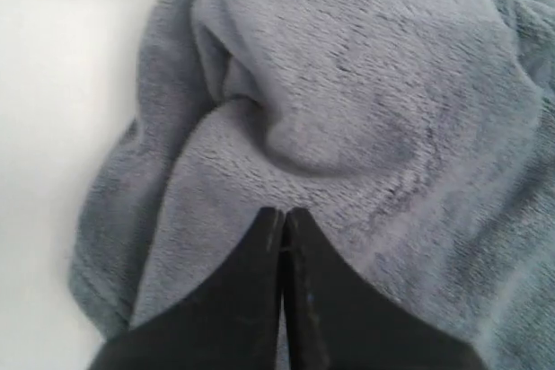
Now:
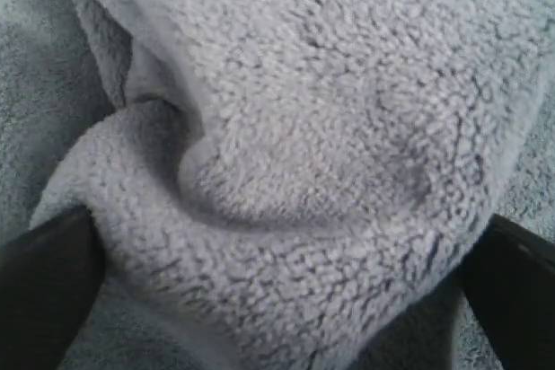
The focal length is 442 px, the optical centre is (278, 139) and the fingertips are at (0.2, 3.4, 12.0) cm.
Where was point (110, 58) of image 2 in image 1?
[215, 70]
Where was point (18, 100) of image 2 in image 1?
[161, 94]
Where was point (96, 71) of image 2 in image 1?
[203, 78]
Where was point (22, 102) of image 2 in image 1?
[164, 96]
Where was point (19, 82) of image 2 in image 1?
[161, 84]
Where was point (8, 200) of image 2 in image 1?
[160, 154]
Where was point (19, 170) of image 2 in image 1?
[165, 136]
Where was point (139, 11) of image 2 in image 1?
[244, 46]
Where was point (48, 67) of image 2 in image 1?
[177, 75]
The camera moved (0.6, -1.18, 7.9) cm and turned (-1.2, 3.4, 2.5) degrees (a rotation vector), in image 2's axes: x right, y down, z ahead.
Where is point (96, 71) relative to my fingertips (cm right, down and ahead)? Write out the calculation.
Same point in image 1: (203, 78)
Lens distortion: small
With the camera's turn undone = (203, 78) rotated by (1.2, -3.4, -2.5) degrees = (173, 72)
Parallax in x = 173 - 96 = 77 px
Pixels from centre = 173 - 278 = -105 px
Depth = (focal length * move right - pixels from centre * move ahead) / parallax = (442 * 0.6 - (-105) * 7.9) / 77 = (265.2 - (-829.5)) / 77 = 1094.7 / 77 = 14.2 cm
Right of the camera = (x - centre x) * depth / focal length = (96 - 278) * 14.2 / 442 = -5.8 cm
Down from the camera = (y - centre y) * depth / focal length = (71 - 139) * 14.2 / 442 = -2.2 cm
Offset = (right, down, depth) - fingertips = (-5.8, -2.2, 14.2) - (0.2, 3.4, 12.0) = (-6.0, -5.6, 2.2) cm
Between the fingers? no
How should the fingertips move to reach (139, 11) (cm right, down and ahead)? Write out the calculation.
Same point in image 1: (244, 46)
Lens distortion: small
With the camera's turn undone = (244, 46) rotated by (1.2, -3.4, -2.5) degrees = (213, 38)
Parallax in x = 213 - 139 = 74 px
Pixels from centre = 213 - 278 = -65 px
Depth = (focal length * move right - pixels from centre * move ahead) / parallax = (442 * 0.6 - (-65) * 7.9) / 74 = (265.2 - (-513.5)) / 74 = 778.7 / 74 = 10.5 cm
Right of the camera = (x - centre x) * depth / focal length = (139 - 278) * 10.5 / 442 = -3.3 cm
Down from the camera = (y - centre y) * depth / focal length = (11 - 139) * 10.5 / 442 = -3.0 cm
Offset = (right, down, depth) - fingertips = (-3.3, -3.0, 10.5) - (0.2, 3.4, 12.0) = (-3.5, -6.4, -1.5) cm
Between the fingers? no
